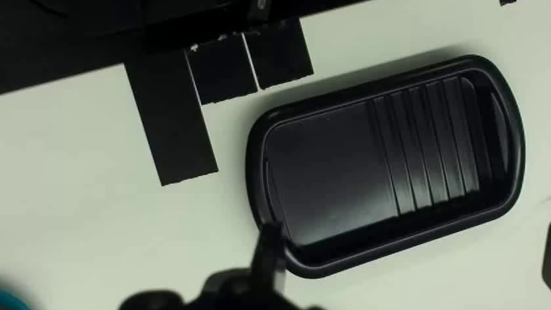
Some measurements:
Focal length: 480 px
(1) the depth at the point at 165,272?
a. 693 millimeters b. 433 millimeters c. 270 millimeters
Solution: b.
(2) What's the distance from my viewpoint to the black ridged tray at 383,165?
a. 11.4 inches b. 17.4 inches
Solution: b.
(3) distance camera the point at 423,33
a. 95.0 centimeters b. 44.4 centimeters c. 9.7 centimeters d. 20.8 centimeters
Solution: b.
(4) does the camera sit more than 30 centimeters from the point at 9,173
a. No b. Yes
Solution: b.
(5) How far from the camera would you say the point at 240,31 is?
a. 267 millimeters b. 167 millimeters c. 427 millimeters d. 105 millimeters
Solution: c.
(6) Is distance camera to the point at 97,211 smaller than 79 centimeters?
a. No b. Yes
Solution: b.
